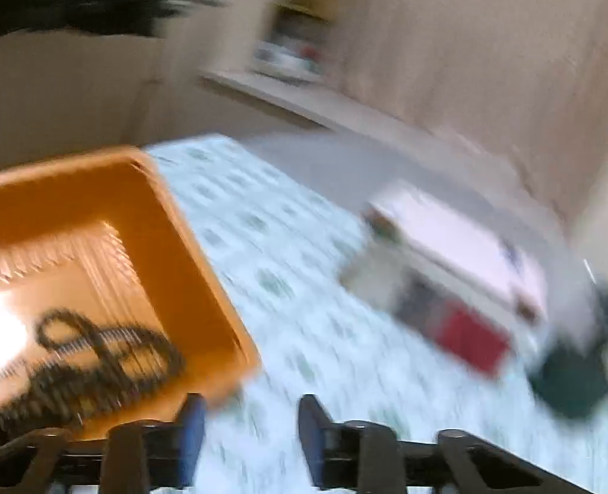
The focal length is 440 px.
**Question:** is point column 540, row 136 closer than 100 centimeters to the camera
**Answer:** No

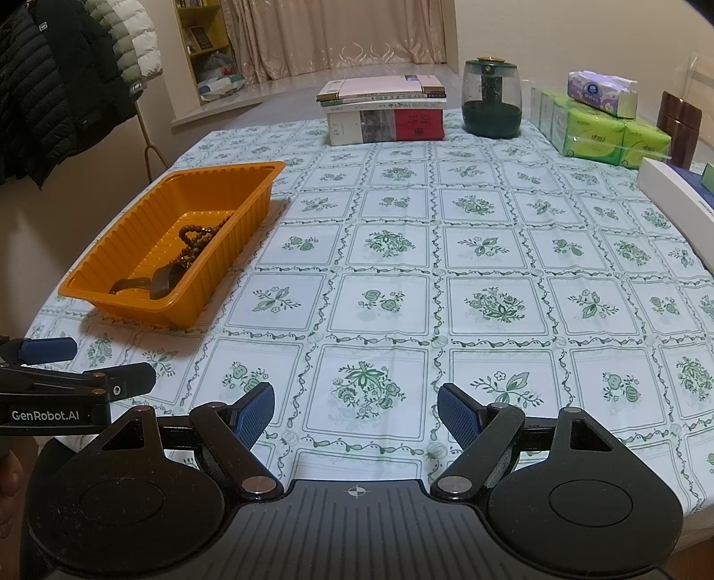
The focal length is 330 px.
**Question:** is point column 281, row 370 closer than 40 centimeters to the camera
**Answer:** Yes

